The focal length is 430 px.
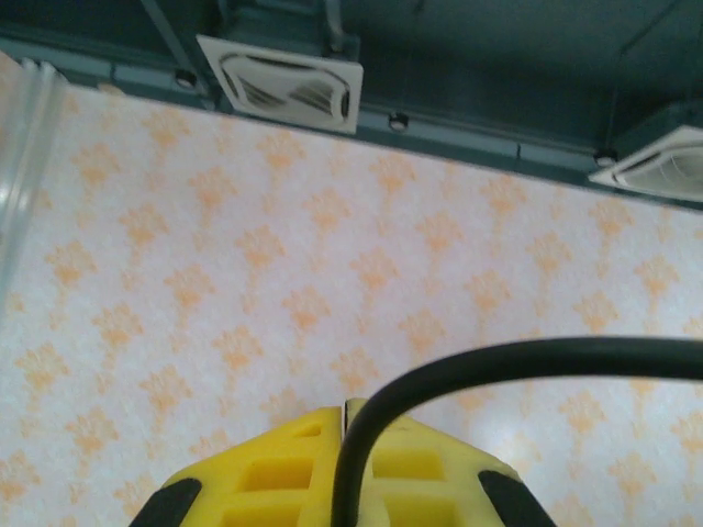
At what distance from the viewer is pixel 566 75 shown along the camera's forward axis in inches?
117.21

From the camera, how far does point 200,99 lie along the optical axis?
3.182 meters

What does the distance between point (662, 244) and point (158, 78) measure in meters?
3.469

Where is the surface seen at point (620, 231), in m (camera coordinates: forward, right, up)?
(0.546, 0.349, 0.043)

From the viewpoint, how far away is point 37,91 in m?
0.494

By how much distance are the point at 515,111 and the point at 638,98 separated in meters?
0.829

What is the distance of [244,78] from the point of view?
8.567 feet

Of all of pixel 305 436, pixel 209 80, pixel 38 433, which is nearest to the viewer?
pixel 305 436

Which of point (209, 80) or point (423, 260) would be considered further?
point (209, 80)

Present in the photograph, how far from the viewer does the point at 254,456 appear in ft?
0.229

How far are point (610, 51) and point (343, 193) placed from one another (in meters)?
3.017

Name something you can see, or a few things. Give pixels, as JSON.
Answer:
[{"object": "black strand", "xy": [527, 354]}]

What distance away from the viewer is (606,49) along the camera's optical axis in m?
2.701

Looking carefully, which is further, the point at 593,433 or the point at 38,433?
the point at 593,433

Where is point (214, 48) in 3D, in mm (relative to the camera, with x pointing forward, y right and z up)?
(2375, -728, 1195)

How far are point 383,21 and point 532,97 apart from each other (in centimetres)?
121.2

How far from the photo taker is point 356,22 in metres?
2.868

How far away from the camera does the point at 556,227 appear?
543 mm
